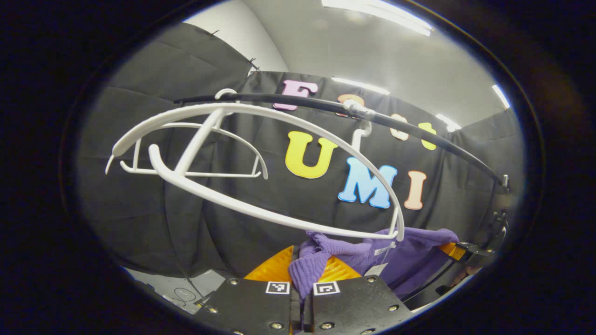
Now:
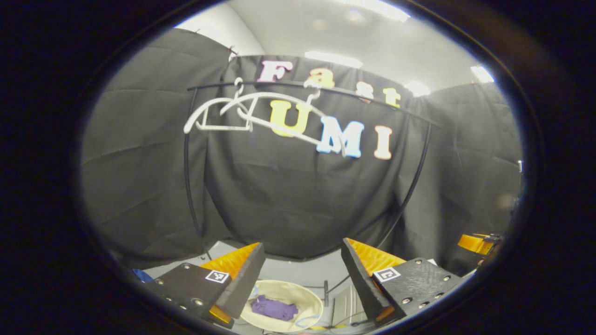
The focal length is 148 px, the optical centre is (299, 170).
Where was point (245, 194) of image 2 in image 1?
[243, 238]
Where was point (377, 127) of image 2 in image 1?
[411, 172]
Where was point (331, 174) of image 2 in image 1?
[351, 227]
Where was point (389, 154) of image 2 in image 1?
[420, 203]
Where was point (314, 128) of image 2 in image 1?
[338, 170]
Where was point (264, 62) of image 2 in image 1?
[286, 81]
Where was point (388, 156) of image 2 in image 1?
[419, 206]
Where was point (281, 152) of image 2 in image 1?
[295, 196]
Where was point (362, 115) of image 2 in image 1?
[394, 156]
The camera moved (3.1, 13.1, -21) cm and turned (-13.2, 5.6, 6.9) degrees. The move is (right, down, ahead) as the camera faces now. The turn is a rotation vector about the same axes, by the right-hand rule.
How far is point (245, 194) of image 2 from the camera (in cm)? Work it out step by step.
In image 1: (243, 238)
Lens distortion: too large to triangulate
Depth by eye ≈ 110.1 cm
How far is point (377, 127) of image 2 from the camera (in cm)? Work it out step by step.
In image 1: (411, 172)
Lens distortion: too large to triangulate
Depth by eye ≈ 108.0 cm
